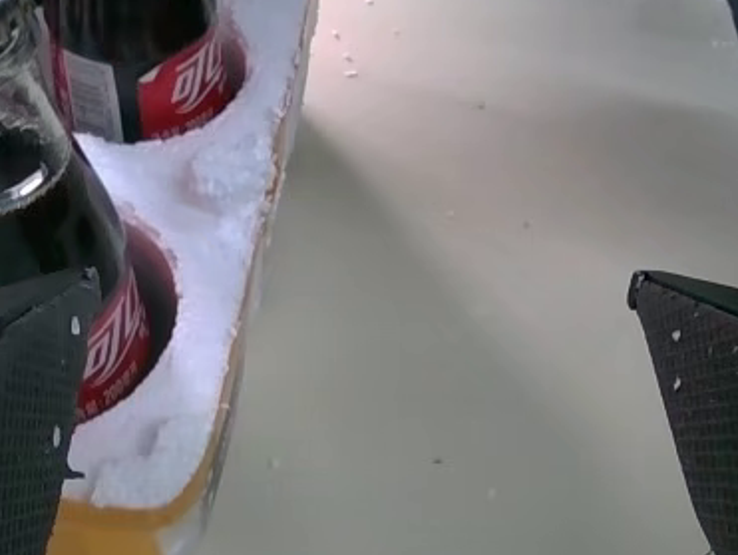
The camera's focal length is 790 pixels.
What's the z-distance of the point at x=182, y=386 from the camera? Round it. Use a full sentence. Measured from the camera, the point at x=182, y=386 is 16 cm away.
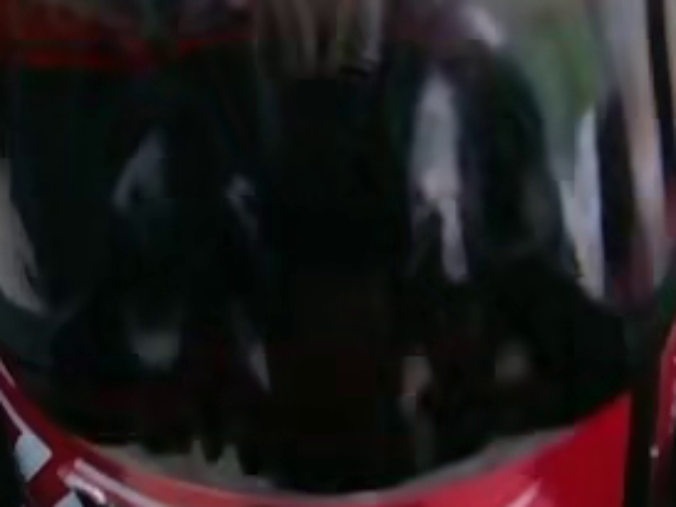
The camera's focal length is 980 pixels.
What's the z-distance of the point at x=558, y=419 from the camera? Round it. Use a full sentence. Measured from the camera, the point at x=558, y=419 is 6 cm away.
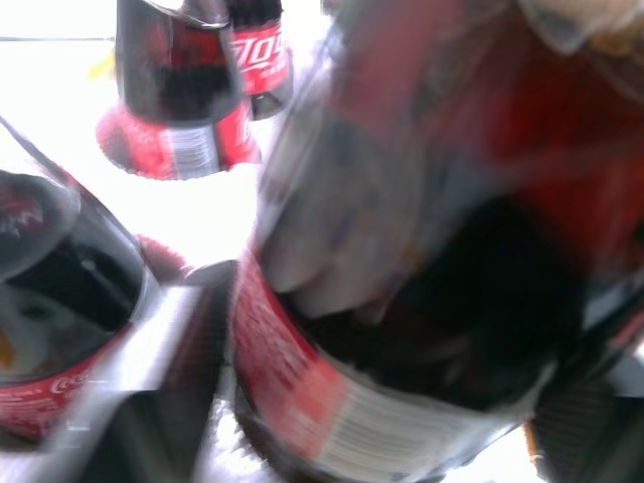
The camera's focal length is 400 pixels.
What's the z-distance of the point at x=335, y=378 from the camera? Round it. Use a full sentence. Measured from the camera, the point at x=335, y=378 is 6 cm away.
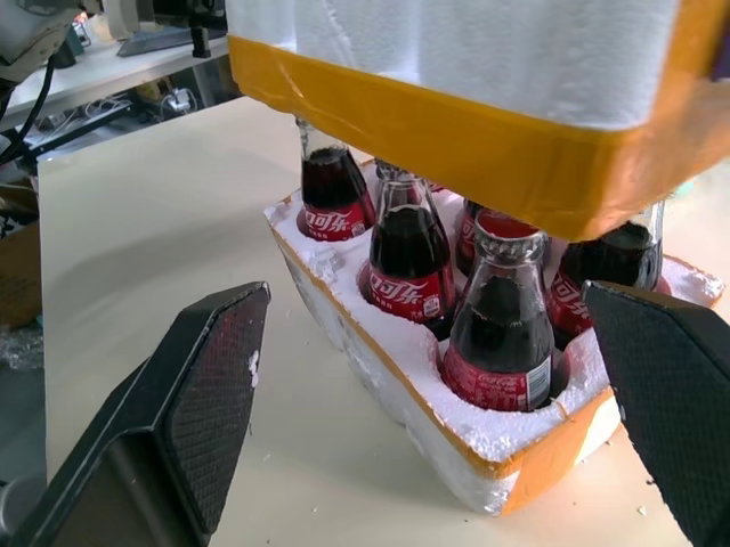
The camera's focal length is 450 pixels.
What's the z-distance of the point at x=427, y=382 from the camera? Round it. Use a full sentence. Measured from the camera, the point at x=427, y=382 is 22 cm away.
